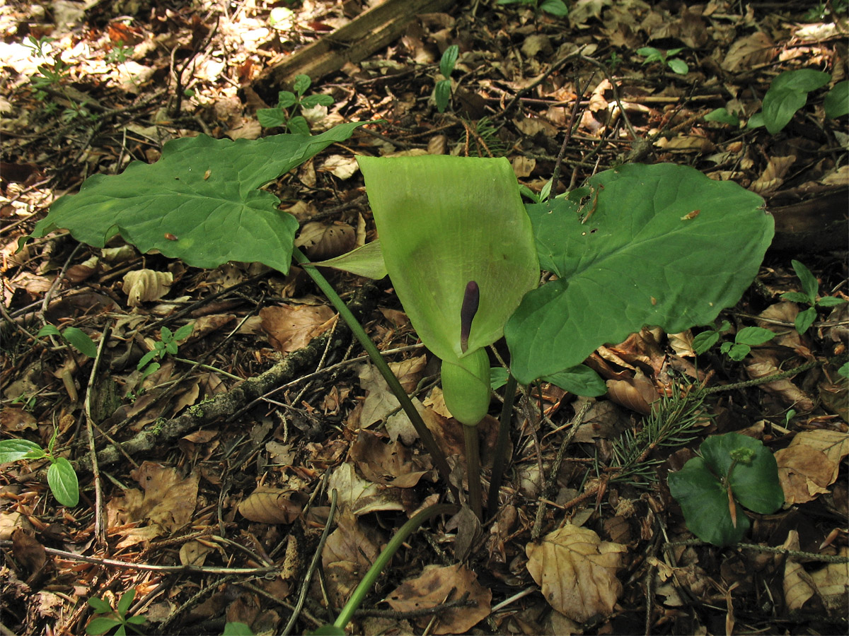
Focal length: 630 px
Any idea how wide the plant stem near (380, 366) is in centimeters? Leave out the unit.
0.5

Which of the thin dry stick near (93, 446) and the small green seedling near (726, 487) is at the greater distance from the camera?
thin dry stick

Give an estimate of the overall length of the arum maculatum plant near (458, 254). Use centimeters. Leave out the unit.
26.8

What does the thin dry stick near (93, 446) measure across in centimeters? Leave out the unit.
0.4

